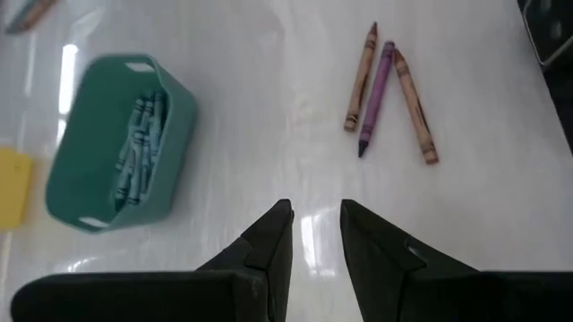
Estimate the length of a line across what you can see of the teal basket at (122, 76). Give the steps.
Physical size ≈ 11.4 cm
Edges: (66, 129), (182, 161)
Size in the image = √((182 − 66)² + (161 − 129)²) = 120 px
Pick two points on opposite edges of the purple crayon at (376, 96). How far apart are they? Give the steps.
Physical size ≈ 9.5 cm
Edges: (360, 157), (391, 41)
Size in the image = √((391 − 360)² + (157 − 41)²) = 120 px
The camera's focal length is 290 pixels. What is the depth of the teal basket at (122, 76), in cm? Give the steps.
Distance from the camera = focal length × physical size ÷ size in the image = 290 × 11.4 ÷ 120 = 27.6 cm
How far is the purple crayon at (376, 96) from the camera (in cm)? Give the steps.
Distance from the camera = focal length × physical size ÷ size in the image = 290 × 9.5 ÷ 120 = 23.0 cm
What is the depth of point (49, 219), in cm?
34.6
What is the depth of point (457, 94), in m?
0.207
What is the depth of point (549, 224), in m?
0.171
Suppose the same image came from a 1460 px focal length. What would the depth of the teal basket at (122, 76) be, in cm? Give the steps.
Distance from the camera = focal length × physical size ÷ size in the image = 1460 × 11.4 ÷ 120 = 138.7 cm
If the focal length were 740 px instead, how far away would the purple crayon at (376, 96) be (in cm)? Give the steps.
Distance from the camera = focal length × physical size ÷ size in the image = 740 × 9.5 ÷ 120 = 58.6 cm
